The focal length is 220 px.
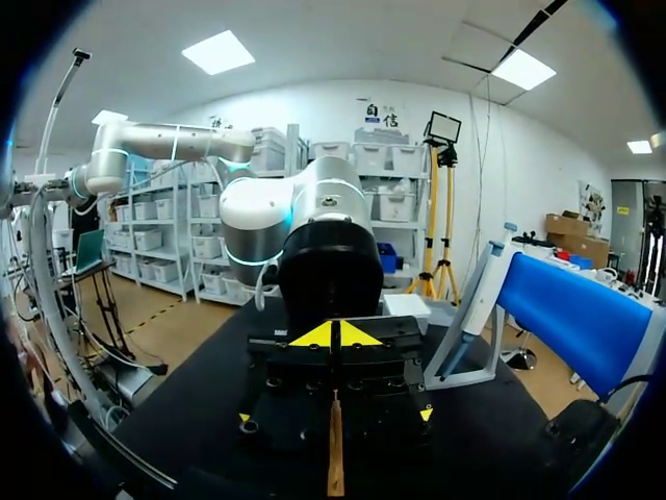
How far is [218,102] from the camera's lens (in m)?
2.23

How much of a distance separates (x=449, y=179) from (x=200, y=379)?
6.952 ft

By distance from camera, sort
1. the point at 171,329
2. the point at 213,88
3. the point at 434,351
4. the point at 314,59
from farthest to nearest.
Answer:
1. the point at 213,88
2. the point at 314,59
3. the point at 171,329
4. the point at 434,351

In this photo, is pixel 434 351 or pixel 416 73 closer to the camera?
pixel 434 351

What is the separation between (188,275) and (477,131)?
398.2 centimetres

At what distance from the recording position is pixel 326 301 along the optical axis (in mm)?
139

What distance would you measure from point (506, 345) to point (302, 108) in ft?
10.55

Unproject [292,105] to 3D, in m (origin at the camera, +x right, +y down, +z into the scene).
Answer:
(-0.523, -1.614, 2.182)

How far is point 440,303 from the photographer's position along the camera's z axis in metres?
0.63

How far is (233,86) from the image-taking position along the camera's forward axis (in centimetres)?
201.7

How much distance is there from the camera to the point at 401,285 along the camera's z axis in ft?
7.21

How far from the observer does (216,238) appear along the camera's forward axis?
6.687 feet

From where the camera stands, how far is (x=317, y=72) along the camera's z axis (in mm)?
1926

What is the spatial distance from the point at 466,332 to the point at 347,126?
2396 mm

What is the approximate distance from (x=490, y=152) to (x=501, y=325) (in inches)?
106.24

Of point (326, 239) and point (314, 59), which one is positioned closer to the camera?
point (326, 239)

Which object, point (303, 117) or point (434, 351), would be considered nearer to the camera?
point (434, 351)

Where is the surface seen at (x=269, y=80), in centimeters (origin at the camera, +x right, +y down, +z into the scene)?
(-82.6, -195.8, 202.3)

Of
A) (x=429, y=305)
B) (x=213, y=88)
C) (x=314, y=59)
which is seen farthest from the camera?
(x=213, y=88)

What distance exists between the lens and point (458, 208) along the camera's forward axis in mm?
2187

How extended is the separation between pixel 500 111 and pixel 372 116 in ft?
6.00

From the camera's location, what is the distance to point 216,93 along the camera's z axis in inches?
81.88

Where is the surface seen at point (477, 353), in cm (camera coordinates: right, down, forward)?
(32.1, 25.4, 38.3)
